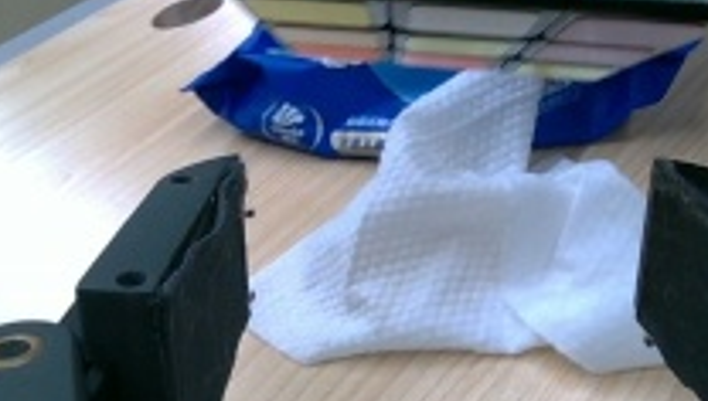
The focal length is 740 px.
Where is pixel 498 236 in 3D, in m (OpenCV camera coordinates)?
(0.044, 0.011, 0.224)

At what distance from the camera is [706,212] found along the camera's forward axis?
0.09 m

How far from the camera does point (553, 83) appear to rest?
0.864 feet

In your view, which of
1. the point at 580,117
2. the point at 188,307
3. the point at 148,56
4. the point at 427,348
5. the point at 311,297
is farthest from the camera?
the point at 148,56

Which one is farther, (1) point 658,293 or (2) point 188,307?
(1) point 658,293

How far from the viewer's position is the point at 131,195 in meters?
0.32

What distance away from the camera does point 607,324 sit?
19.6 cm

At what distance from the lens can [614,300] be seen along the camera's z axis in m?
0.20

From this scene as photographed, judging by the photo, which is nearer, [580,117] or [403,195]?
[403,195]

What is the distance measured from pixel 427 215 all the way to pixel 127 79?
0.26 metres

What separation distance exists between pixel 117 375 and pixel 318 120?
0.23 metres

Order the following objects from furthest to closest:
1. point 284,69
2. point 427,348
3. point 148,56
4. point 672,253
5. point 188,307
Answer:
point 148,56 → point 284,69 → point 427,348 → point 672,253 → point 188,307

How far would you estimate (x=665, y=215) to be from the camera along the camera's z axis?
0.330 ft

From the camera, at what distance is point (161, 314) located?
2.84 inches

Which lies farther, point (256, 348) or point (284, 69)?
point (284, 69)

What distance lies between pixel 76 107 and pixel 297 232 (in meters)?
0.20

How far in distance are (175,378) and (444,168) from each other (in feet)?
0.54

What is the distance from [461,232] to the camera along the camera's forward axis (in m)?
0.22

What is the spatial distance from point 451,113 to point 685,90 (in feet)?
0.37

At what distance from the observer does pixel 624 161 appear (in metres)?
0.26

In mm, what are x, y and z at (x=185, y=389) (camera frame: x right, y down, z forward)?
(-17, 20, 77)

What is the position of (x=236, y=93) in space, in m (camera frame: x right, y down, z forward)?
(-0.052, -0.048, 0.330)
